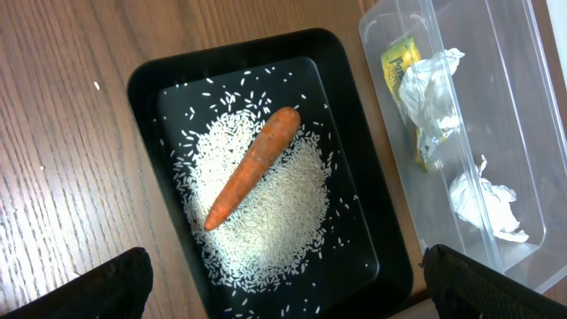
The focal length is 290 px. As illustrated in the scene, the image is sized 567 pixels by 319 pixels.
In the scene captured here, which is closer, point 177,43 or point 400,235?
point 177,43

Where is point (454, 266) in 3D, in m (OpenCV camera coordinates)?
(0.047, 0.030, 0.080)

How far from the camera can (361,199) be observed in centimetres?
30.4

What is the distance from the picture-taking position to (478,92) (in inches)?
13.19

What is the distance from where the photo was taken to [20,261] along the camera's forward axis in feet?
0.693

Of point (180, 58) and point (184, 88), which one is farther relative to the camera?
point (184, 88)

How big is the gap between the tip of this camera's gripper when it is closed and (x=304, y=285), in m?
0.207

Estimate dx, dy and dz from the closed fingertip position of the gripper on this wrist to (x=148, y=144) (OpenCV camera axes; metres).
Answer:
(-0.103, -0.045, 0.123)

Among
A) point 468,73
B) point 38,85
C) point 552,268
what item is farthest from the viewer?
point 468,73

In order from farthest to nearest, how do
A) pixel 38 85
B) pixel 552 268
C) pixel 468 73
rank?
pixel 468 73, pixel 552 268, pixel 38 85

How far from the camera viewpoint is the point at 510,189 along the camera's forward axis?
328 mm

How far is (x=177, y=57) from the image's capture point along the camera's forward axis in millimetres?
220

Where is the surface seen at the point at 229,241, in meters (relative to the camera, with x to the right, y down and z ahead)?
(-0.051, 0.073, 0.258)

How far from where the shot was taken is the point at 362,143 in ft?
0.925

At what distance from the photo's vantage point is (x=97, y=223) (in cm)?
22.9

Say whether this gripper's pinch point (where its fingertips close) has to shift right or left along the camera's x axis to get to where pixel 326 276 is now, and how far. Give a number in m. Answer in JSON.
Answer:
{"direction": "right", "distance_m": 0.042}

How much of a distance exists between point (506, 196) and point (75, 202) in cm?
39.8

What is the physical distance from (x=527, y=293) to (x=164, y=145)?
0.798ft

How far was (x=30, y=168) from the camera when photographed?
0.215m

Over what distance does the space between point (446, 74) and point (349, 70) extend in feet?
0.262

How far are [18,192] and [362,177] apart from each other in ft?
0.953

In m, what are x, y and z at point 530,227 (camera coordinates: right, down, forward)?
(0.271, 0.074, 0.315)

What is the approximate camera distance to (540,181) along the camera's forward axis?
30.0cm

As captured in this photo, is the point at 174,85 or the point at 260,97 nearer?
the point at 174,85

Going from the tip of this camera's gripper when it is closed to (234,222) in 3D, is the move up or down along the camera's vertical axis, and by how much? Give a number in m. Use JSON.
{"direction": "down", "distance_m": 0.023}

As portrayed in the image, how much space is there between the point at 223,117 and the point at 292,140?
70 millimetres

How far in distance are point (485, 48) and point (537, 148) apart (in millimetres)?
119
